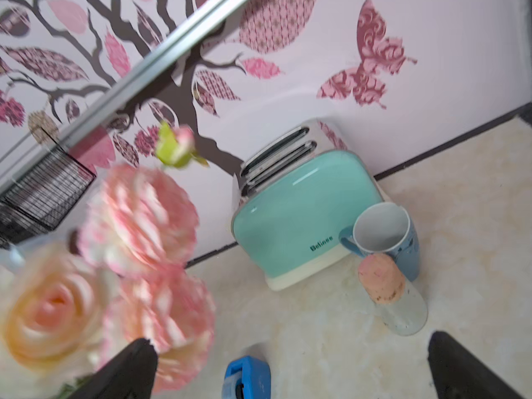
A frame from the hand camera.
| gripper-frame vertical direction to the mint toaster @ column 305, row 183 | down |
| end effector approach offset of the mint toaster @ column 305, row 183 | 33.5 cm |
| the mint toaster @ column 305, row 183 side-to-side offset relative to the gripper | 1.9 cm right |
